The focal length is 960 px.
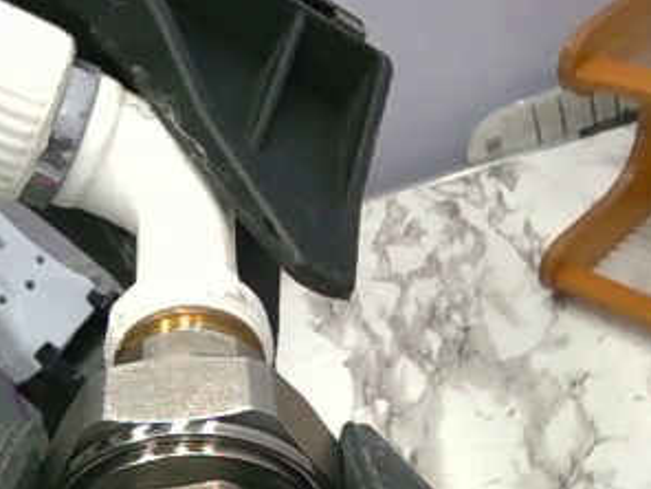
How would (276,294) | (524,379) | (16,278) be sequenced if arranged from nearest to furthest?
(276,294)
(16,278)
(524,379)

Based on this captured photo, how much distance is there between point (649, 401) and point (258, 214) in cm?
47.6

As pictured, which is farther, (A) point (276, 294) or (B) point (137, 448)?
(A) point (276, 294)

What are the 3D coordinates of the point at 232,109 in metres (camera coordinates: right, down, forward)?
(-0.019, -0.027, 0.193)

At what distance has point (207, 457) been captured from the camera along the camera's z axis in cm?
11.3

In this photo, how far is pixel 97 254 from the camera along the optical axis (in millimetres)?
198

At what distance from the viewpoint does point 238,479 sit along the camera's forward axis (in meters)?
0.11

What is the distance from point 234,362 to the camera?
12.5cm

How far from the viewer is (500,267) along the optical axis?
712mm

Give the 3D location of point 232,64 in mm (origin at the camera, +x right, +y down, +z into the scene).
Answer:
(-21, -39, 210)

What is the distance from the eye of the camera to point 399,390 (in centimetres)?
64.6

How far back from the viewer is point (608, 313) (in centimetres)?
65.3

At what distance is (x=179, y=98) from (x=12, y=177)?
1.43 inches

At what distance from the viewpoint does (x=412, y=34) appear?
788 mm

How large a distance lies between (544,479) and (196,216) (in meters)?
0.44

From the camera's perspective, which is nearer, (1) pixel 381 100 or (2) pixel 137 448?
(2) pixel 137 448

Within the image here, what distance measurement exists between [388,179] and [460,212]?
0.361 ft

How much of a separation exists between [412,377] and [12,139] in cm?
51.0

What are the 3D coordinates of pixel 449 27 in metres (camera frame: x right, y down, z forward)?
(0.096, -0.171, 0.790)

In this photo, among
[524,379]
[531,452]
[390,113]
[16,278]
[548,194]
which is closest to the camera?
[16,278]

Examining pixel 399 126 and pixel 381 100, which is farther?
pixel 399 126

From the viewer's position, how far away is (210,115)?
0.18 metres

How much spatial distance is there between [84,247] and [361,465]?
10.2 centimetres
